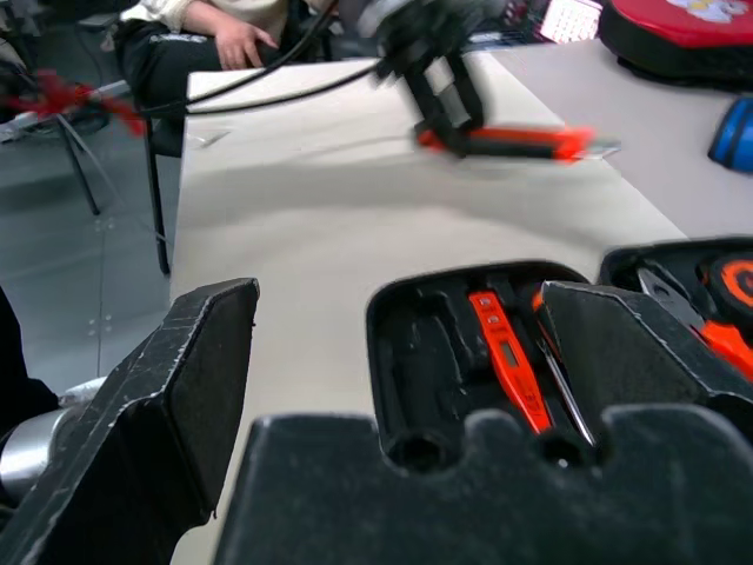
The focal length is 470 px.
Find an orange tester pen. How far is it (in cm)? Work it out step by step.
Location: (506, 352)
Edge pixels: (493, 367), (523, 353)
Size in the image = sqrt((523 - 493)^2 + (367 - 353)^2) = 33 px
True size ≈ 1.8 cm
Distance = focal length * true size / size in the image = 470 * 1.8 / 33 = 25.6 cm
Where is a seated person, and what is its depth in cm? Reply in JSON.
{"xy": [224, 31], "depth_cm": 97.4}
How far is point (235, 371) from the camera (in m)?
0.085
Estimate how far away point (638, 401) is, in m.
0.071
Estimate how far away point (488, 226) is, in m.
0.355
